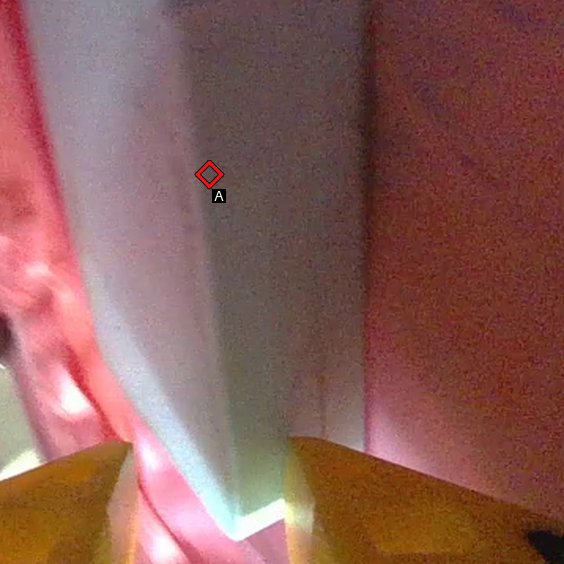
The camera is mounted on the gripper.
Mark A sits 4.8 centimetres from the gripper's fingertips.
